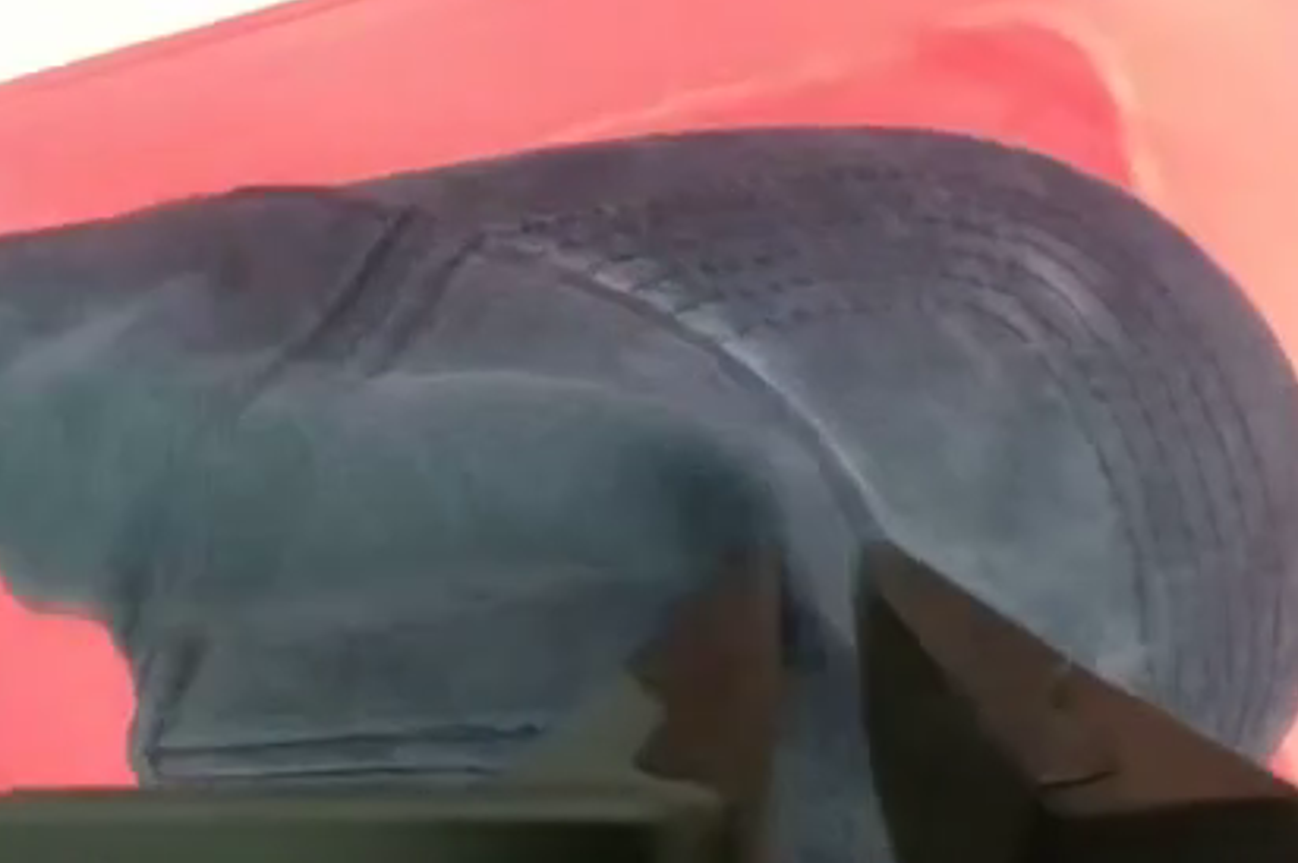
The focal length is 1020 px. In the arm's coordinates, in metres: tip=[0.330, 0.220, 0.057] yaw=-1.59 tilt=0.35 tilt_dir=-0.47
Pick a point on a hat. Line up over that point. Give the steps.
Hat: pixel (363, 433)
Going straight down, the gripper lands at: (820, 594)
Error right in the picture ≈ -0.048 m
Error up in the picture ≈ 0.017 m
Picture right, in the arm's axes = (cos(yaw), sin(yaw)) = (cos(-1.59), sin(-1.59)) = (-0.019, -1.000)
Picture up, in the arm's axes = (-sin(yaw), cos(yaw)) = (1.000, -0.019)
Move = error right × picture right + error up × picture up = -0.048 × (-0.019, -1.000) + 0.017 × (1.000, -0.019) = (0.018, 0.048) m
New position = tip + move = (0.330, 0.220) + (0.018, 0.048) = (0.348, 0.268) m
Length of the move = √(0.018² + 0.048²) = 0.051 m
Already lined up (within 0.02 m)? 0.051 ≥ 0.02, so no
